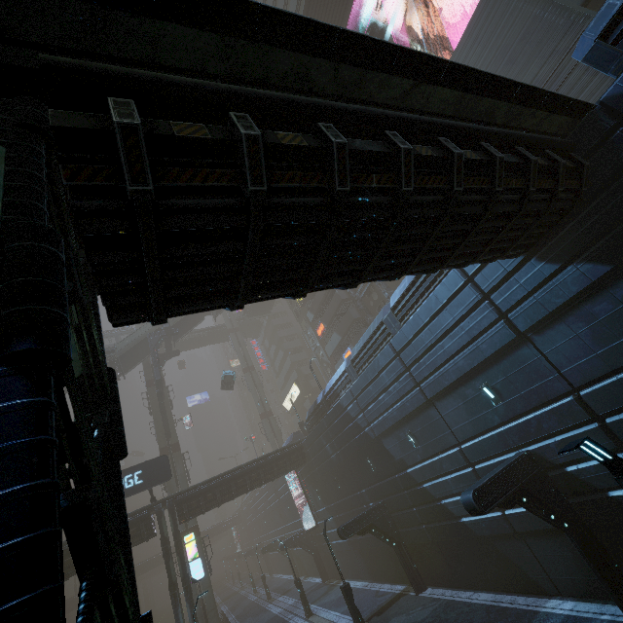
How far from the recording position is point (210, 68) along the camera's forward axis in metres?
4.33

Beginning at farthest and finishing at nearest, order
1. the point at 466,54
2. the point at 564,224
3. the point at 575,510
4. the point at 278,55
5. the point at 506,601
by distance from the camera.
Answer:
the point at 466,54, the point at 506,601, the point at 575,510, the point at 564,224, the point at 278,55

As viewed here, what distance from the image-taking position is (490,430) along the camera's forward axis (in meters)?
13.4

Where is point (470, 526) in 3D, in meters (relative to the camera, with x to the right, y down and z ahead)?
(7.54, 10.17, 14.77)

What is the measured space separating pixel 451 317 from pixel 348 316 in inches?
924

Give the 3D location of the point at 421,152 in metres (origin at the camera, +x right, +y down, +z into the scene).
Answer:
(1.93, -2.80, 5.48)

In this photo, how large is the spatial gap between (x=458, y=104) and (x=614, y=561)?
48.2ft

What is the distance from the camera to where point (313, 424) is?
29.7 meters

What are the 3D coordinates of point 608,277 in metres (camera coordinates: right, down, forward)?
(8.59, -0.97, 9.00)

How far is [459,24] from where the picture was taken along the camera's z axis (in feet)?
129

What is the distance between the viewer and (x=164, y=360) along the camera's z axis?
139ft

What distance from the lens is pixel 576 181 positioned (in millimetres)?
8250

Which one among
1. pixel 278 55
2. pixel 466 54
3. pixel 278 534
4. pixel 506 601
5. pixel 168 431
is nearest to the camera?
pixel 278 55

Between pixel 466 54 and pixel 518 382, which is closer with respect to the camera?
pixel 518 382

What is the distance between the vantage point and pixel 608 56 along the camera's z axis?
8336 mm

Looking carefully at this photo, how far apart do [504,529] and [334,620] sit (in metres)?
15.7

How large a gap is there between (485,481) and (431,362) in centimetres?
559

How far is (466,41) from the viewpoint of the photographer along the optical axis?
70.2ft

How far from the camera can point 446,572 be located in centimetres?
1709

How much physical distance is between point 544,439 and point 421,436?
633 centimetres

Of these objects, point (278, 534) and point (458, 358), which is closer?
point (458, 358)

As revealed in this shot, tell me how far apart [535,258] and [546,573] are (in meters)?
12.4

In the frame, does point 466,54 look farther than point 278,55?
Yes
